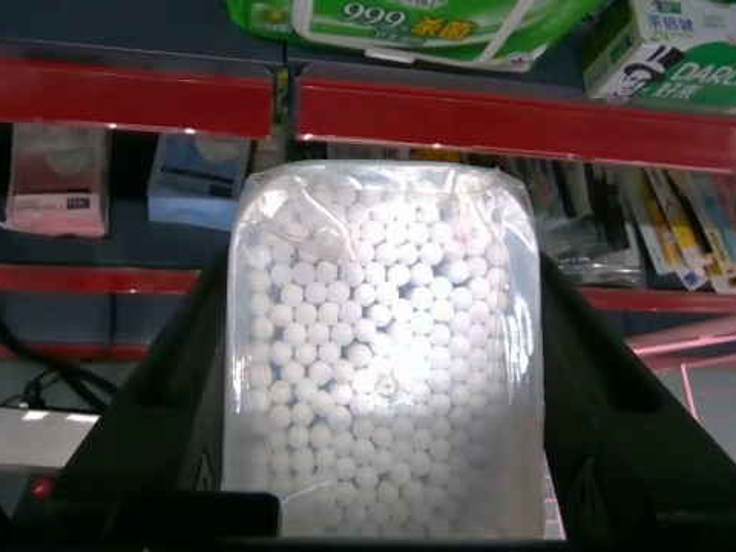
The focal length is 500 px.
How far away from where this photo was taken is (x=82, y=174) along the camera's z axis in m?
0.617

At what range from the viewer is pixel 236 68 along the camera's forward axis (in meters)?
0.289

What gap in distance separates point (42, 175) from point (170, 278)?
0.205 metres

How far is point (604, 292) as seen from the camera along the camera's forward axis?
0.759m

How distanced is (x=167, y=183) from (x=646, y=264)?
0.695 meters

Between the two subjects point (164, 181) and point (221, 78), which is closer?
point (221, 78)

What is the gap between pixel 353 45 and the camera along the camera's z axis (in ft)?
0.916

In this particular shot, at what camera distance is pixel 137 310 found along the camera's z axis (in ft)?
3.270

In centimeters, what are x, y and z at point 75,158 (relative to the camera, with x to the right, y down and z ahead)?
(-37.6, -15.1, 62.0)

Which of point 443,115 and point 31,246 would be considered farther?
point 31,246

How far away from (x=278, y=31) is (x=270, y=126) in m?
0.055

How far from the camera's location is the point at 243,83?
0.291 m

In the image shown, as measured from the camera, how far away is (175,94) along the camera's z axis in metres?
0.290

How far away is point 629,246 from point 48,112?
0.743m

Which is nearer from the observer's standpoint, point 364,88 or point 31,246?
point 364,88

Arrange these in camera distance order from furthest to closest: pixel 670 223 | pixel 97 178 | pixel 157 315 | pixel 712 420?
1. pixel 712 420
2. pixel 157 315
3. pixel 670 223
4. pixel 97 178

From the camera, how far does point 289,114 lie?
31.2 centimetres

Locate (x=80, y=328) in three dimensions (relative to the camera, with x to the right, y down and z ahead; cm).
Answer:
(-58.4, 10.8, 97.9)

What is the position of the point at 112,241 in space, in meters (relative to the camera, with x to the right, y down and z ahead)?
(-0.342, -0.045, 0.649)

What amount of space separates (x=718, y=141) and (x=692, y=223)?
1.651 ft

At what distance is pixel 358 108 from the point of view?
0.306 metres

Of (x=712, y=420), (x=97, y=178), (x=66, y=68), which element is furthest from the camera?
(x=712, y=420)

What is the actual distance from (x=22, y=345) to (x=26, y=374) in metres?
0.107
